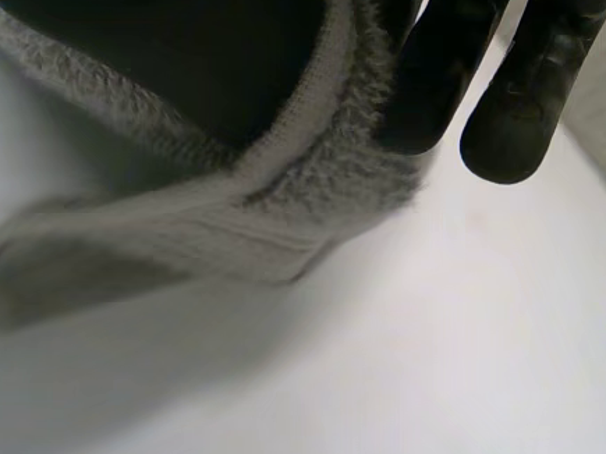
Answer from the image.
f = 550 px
Which is the more distant of the surface at x=598, y=272 and the surface at x=603, y=439?
surface at x=598, y=272
How far off is the surface at x=595, y=74 from whoever took this picture (mm)?
583
The surface at x=566, y=222 nearer to the lens than the surface at x=557, y=318?
no
Tell me if the surface at x=599, y=227 is nearer to the camera than 210mm.
no
